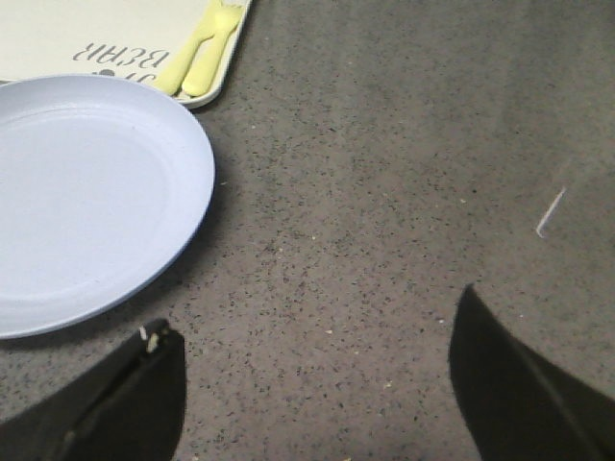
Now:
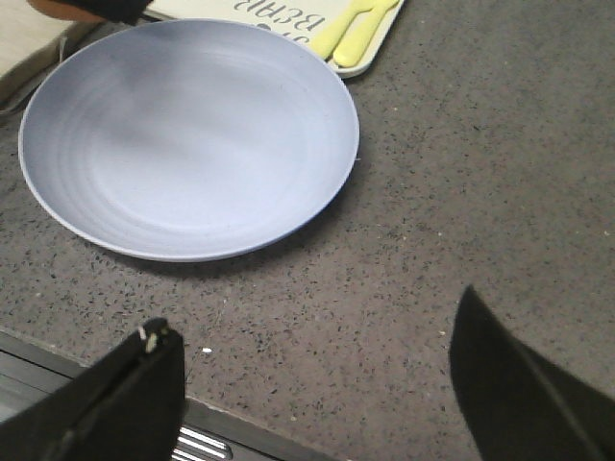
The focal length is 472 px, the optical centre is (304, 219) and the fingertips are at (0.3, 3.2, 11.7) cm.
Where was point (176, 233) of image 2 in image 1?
[41, 303]
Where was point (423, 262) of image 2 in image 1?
[302, 269]
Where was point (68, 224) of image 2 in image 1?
out of view
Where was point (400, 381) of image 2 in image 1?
[296, 391]
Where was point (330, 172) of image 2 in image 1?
[192, 204]
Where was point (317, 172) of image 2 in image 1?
[182, 205]
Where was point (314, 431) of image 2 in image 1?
out of view
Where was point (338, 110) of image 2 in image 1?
[192, 140]
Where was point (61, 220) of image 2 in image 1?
out of view
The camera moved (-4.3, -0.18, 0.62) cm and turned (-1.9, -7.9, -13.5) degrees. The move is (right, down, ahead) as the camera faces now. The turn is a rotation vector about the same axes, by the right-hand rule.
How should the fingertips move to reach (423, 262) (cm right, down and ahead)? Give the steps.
Match in image 1: (302, 269)
Lens distortion: small
Without the rotation = (302, 269) rotated by (1.9, 7.9, 13.5) degrees = (357, 259)
Parallax in x = 357 − 423 = -66 px
Pixels from centre = 357 − 304 = 53 px
Depth = (focal length × move right − pixels from centre × move ahead) / parallax = (472 × (-4.3) − 53 × 0.62) / (-66) = (-2029.6 − 32.86) / (-66) = -2062.46 / (-66) = 31.2 cm
Right of the camera = (x − centre x) × depth / focal length = (423 − 304) × 31.2 / 472 = 7.9 cm
Down from the camera = (y − centre y) × depth / focal length = (262 − 219) × 31.2 / 472 = 2.8 cm
From the fingertips = (right, down, depth) − fingertips = (7.9, 2.8, 31.2) − (0.3, 3.2, 11.7) = (7.6, -0.4, 19.5) cm
If I closed now, would that point be between the fingertips? no
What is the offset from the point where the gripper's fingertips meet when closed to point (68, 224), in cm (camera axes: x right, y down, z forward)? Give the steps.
Match in image 1: out of view, so can't triangulate
Estimated depth ≈ 27.3 cm
Right of the camera ≈ -13.5 cm
Down from the camera ≈ 0.3 cm
From the fingertips = (right, down, depth) − fingertips = (-13.5, 0.3, 27.3) − (0.3, 3.2, 11.7) = (-13.8, -2.9, 15.6) cm
If I closed now, would that point be between the fingertips? no
